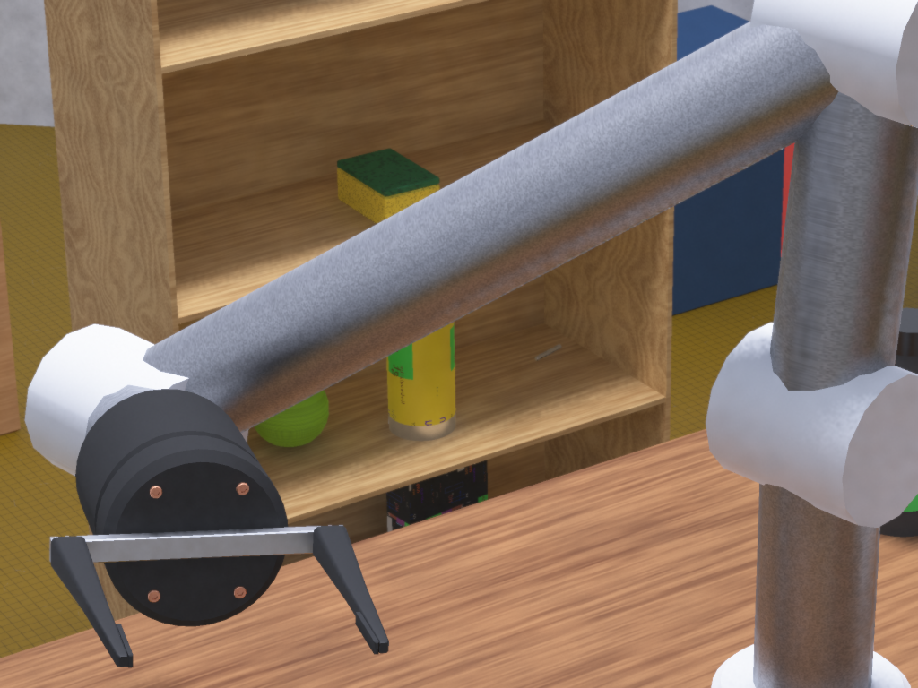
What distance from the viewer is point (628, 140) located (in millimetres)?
1123

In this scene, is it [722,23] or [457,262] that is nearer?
[457,262]

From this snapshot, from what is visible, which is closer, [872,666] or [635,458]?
[872,666]

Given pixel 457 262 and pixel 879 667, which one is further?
pixel 879 667

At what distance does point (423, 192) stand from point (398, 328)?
122.3 centimetres

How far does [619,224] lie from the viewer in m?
1.14

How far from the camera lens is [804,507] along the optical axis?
116.6cm

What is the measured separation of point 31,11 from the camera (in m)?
4.35

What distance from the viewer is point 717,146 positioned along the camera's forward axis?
1117 mm

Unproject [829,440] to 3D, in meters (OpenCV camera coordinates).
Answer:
(0.152, 0.040, 1.133)

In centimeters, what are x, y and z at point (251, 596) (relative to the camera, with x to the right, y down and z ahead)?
(-8.2, 10.0, 108.7)

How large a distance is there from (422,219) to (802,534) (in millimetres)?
210

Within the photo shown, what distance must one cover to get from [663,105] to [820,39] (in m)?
0.07

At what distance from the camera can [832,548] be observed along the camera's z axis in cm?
117.3

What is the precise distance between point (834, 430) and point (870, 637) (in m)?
0.12

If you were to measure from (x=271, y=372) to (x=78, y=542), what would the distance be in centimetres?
15.8

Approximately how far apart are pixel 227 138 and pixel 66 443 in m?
1.24

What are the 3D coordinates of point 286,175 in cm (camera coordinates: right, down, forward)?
(-15.5, -15.2, 247.6)

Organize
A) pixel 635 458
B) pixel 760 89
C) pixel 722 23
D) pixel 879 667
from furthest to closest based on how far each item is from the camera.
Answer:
pixel 722 23 > pixel 635 458 > pixel 879 667 > pixel 760 89

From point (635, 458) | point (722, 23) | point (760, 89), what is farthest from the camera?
point (722, 23)

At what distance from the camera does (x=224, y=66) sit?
239.9cm

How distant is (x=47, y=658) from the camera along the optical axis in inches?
52.28

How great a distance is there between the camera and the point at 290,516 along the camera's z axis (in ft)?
7.76
